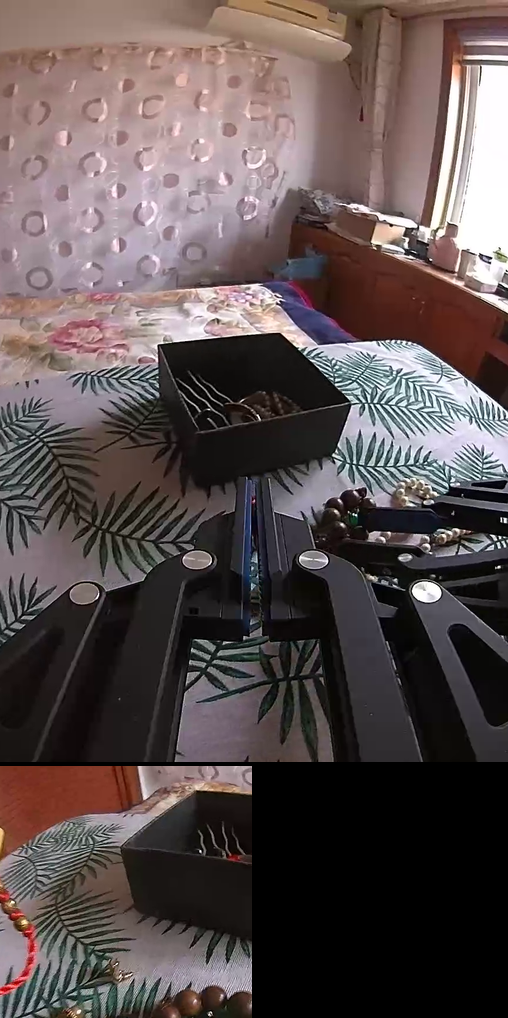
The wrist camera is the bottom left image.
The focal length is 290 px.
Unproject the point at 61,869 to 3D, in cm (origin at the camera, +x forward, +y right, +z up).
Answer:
(31.8, -7.2, 2.7)

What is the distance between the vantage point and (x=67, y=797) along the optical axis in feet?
3.615

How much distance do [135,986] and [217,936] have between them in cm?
6.3

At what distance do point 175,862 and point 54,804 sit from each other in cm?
99.2

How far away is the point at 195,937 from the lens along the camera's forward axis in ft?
0.608

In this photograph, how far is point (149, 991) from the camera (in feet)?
0.520

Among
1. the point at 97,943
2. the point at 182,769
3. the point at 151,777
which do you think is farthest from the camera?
the point at 151,777

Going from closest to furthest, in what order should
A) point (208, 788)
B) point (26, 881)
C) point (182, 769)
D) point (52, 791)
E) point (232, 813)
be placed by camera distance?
point (232, 813) < point (26, 881) < point (52, 791) < point (208, 788) < point (182, 769)

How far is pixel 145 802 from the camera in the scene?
4.263 feet

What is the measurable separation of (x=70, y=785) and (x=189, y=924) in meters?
1.052

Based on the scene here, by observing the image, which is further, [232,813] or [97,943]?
[232,813]

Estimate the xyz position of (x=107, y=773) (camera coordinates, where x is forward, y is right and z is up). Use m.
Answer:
(1.257, -0.097, 0.546)

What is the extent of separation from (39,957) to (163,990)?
0.100 m

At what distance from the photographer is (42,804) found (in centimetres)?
101.2

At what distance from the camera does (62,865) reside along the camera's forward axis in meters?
0.326

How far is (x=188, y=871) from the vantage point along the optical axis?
0.552 feet

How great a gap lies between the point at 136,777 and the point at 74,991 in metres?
2.395

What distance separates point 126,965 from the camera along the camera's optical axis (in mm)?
180

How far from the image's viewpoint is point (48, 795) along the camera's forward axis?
1.023m

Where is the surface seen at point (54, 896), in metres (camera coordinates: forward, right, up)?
(0.273, -0.068, -0.002)

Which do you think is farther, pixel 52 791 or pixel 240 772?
pixel 240 772

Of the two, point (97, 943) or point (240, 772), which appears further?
point (240, 772)

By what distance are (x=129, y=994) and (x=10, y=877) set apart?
0.246m
